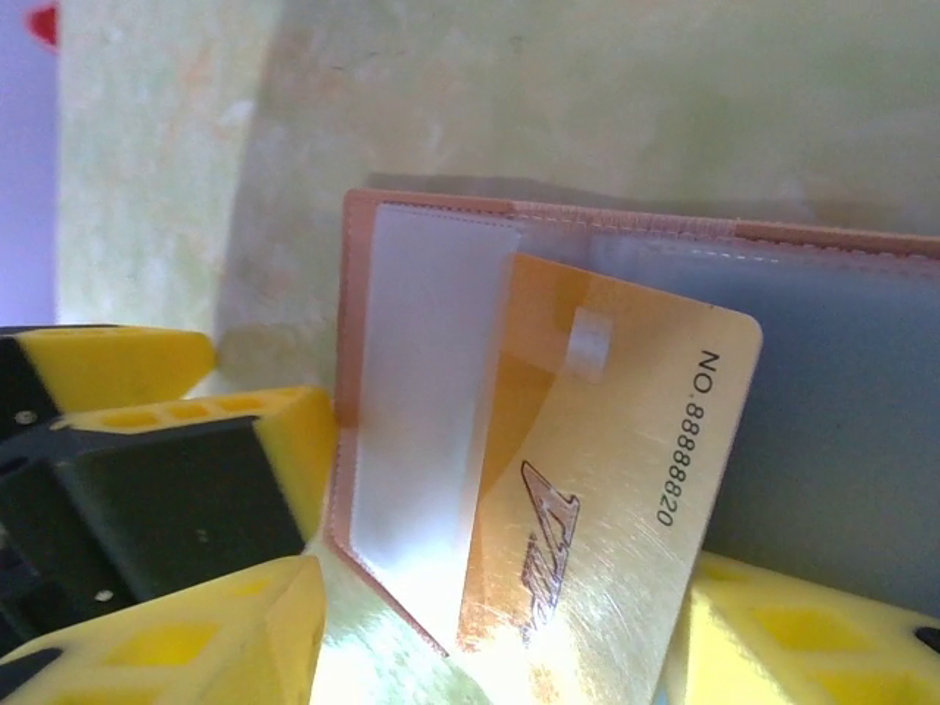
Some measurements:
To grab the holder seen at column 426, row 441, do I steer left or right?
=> left
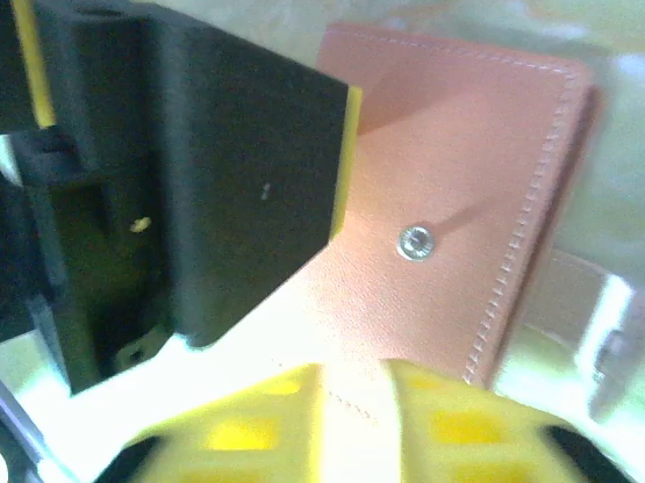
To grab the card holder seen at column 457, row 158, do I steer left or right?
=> right
